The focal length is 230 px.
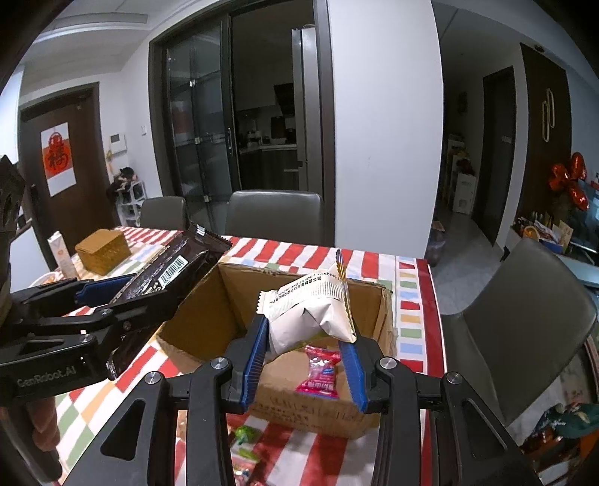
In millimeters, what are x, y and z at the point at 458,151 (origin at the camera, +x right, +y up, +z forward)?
(2415, 1648, 2699)

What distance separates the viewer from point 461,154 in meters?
2.621

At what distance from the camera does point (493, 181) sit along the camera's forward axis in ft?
6.775

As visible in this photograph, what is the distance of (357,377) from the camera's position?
7.4 cm

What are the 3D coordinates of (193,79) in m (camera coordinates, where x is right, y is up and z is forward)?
(-0.858, 1.398, 1.248)

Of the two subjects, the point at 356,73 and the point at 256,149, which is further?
the point at 256,149

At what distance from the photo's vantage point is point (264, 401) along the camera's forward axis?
0.615 feet

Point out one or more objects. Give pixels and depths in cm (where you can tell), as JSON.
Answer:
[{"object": "red-pink candy packet", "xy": [320, 370], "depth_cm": 29.8}, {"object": "white snack packet", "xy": [311, 314], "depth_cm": 10.0}, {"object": "small brown box", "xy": [103, 249]}, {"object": "carton", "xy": [60, 252]}]

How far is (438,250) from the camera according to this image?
167.0cm

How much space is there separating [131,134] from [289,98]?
237.6cm

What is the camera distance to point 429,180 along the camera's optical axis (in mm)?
1101

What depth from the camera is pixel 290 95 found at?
290.1 cm

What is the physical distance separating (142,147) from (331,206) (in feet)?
6.032

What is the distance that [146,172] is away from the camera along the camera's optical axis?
1731mm

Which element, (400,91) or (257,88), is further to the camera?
(257,88)

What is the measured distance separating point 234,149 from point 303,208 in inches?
42.11

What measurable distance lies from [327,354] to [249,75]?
4099 mm

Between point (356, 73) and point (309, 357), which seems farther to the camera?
point (356, 73)
